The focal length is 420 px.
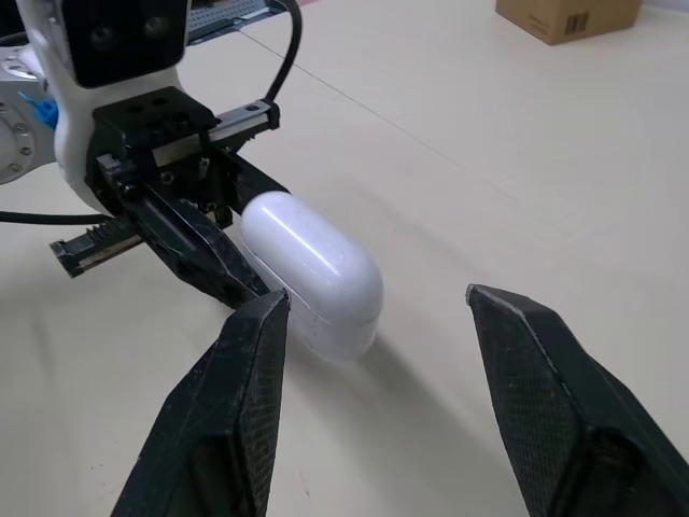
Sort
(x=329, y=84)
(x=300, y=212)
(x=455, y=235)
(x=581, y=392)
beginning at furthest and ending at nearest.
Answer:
(x=329, y=84), (x=455, y=235), (x=300, y=212), (x=581, y=392)

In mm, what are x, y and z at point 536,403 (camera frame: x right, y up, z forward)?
(32, -24, 70)

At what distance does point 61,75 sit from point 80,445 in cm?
17.5

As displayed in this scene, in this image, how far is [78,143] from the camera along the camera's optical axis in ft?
0.514

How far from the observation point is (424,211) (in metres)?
0.305

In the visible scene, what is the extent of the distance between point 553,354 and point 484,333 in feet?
0.089

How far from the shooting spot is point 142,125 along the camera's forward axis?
0.152 meters

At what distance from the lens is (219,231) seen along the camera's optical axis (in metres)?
0.139

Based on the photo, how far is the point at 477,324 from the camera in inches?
3.93

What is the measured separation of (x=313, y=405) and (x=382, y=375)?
38mm

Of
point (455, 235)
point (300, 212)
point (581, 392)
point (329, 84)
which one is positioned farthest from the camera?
point (329, 84)

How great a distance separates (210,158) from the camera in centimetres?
17.3

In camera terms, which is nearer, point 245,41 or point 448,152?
point 448,152

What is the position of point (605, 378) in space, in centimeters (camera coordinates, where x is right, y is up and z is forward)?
(3.9, -1.8, 6.4)

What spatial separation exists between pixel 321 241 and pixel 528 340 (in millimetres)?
65

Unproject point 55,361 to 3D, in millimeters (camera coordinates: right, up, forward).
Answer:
(-171, -59, 245)

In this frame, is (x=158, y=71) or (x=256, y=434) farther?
(x=158, y=71)

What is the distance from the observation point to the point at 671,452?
57mm

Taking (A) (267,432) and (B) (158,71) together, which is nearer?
(A) (267,432)

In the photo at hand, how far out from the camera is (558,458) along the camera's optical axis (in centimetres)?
6.4

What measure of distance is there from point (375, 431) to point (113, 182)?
0.153m

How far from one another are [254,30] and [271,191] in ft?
1.755

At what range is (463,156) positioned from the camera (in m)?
0.350
